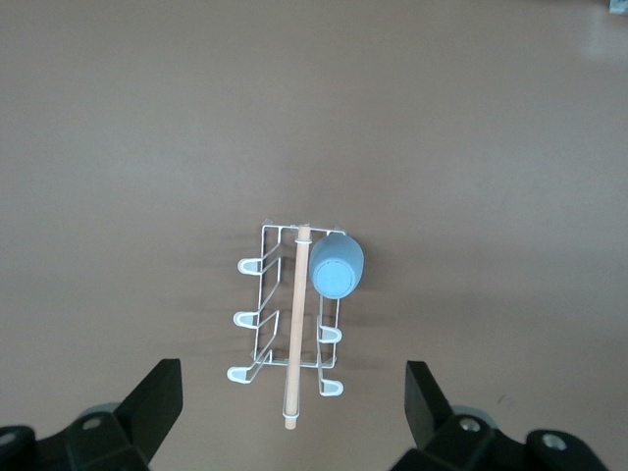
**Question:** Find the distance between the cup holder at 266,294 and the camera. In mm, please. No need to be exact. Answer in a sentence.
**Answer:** The camera's distance to the cup holder at 266,294 comes out to 628 millimeters.

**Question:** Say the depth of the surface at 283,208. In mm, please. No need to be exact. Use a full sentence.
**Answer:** The surface at 283,208 lies at roughly 614 millimeters from the camera.

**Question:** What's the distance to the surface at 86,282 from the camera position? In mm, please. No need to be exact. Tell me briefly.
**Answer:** The depth of the surface at 86,282 is 619 millimeters.

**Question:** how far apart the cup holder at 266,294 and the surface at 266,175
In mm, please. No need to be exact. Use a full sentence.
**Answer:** The direct distance between the cup holder at 266,294 and the surface at 266,175 works out to 195 millimeters.

